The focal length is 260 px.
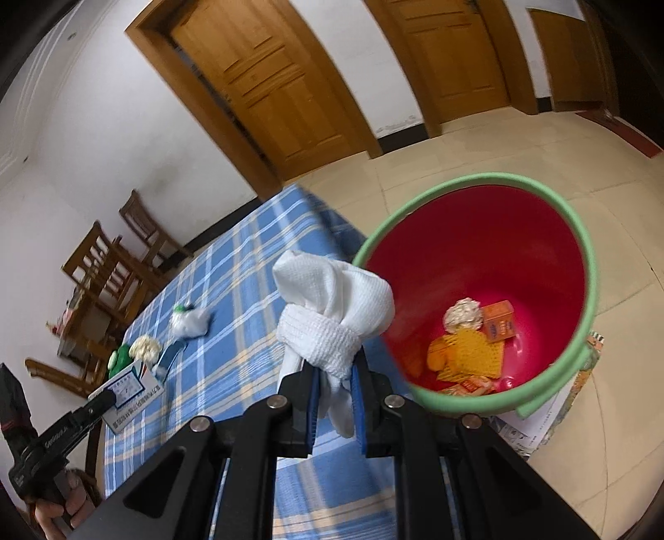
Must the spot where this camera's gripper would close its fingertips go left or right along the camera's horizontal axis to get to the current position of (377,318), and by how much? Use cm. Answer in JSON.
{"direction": "right", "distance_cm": 1.8}

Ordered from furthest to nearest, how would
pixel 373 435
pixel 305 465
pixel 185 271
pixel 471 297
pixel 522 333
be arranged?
pixel 185 271 > pixel 471 297 > pixel 522 333 > pixel 305 465 > pixel 373 435

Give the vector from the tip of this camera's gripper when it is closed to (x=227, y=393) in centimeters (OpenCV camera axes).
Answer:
(-9.7, 5.9, 7.5)

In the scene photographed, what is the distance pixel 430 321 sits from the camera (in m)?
0.401

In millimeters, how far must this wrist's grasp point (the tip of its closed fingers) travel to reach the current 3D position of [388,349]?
48

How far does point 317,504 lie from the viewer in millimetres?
112

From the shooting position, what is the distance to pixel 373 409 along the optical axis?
7.3 centimetres

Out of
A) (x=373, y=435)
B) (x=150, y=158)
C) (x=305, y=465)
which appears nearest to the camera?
(x=373, y=435)

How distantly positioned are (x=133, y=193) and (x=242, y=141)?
1134mm

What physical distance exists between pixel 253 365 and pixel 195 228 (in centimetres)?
230.5

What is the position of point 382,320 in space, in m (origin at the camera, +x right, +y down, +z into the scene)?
(0.022, 0.014, 0.111)

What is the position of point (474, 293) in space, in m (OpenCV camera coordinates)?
(0.237, 0.007, 0.378)

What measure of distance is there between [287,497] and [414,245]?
11.75 inches

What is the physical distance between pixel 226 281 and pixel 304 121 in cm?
180.0

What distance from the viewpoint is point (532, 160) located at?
0.885 meters

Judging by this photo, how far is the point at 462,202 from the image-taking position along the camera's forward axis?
0.866 ft

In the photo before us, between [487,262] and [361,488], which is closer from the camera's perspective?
[361,488]

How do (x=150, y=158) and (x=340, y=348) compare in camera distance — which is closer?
(x=340, y=348)

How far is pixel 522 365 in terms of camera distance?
0.297 m

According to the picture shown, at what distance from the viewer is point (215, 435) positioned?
0.063m

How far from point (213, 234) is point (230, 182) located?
0.580m

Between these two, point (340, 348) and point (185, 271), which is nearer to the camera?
point (340, 348)

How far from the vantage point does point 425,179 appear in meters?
1.189

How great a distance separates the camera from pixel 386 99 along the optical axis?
1263 mm

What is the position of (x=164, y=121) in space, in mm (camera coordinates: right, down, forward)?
(-1243, -1229, 1266)

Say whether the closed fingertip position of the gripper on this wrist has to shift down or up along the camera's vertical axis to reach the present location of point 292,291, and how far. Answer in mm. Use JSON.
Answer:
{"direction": "up", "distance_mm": 35}

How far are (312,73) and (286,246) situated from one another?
1.723 m
